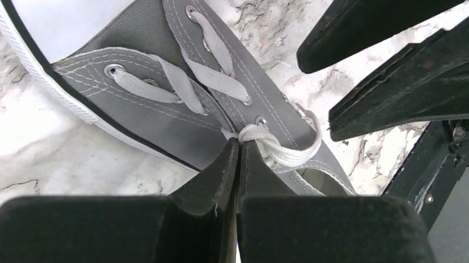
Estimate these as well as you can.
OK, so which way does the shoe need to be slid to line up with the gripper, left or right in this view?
Right
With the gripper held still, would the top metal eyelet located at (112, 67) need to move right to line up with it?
Yes
